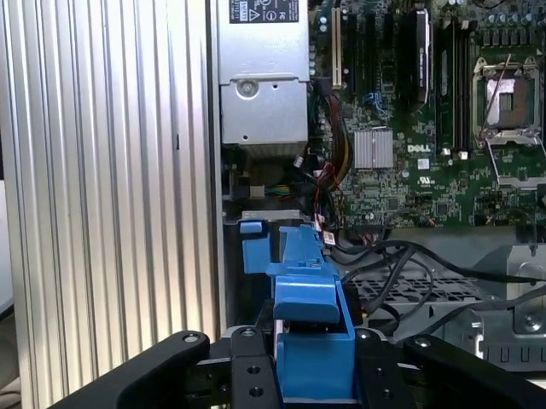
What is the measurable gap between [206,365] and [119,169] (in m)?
0.357

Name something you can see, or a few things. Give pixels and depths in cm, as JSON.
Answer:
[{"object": "blue carrier", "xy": [311, 336], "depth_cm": 10.3}, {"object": "perforated drive cage", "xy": [409, 290], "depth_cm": 35.3}]

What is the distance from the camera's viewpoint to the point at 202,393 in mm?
104

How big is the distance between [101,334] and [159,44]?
0.358m

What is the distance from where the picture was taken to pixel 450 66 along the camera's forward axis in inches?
14.31

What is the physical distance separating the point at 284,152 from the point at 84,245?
10.78 inches

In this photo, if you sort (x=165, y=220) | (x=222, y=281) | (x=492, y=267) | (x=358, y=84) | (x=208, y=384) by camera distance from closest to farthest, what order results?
(x=208, y=384) < (x=222, y=281) < (x=492, y=267) < (x=358, y=84) < (x=165, y=220)

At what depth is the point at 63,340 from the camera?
410mm

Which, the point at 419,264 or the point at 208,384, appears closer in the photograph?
the point at 208,384

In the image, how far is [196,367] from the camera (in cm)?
10.1

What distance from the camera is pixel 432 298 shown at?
12.92 inches

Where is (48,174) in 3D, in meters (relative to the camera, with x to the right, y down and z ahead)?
(-0.269, -0.042, 0.402)

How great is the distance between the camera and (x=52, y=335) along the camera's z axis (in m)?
0.409

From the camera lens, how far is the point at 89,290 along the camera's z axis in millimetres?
408

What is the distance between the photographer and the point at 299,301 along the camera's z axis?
0.106 m

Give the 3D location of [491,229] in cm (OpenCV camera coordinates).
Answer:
(26.6, 2.5, 40.6)

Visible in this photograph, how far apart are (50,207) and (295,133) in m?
0.330

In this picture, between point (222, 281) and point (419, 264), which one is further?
point (419, 264)
